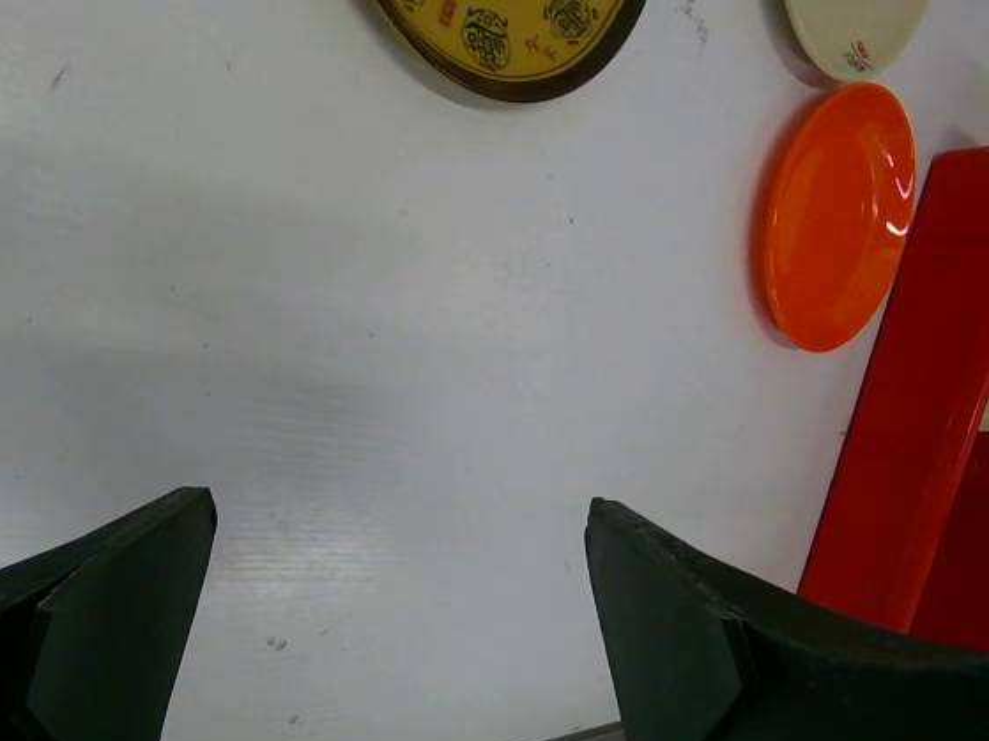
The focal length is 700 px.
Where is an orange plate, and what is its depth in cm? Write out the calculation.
Position in the image: (841, 202)
Endpoints: (808, 349), (867, 84)
Size in pixels = sqrt((867 - 808)^2 + (349 - 84)^2) = 271 px
True size ≈ 14.8 cm
Depth = focal length * true size / size in pixels = 700 * 14.8 / 271 = 38.2 cm
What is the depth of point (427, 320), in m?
0.282
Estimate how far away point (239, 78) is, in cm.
22.0
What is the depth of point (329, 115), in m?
0.238
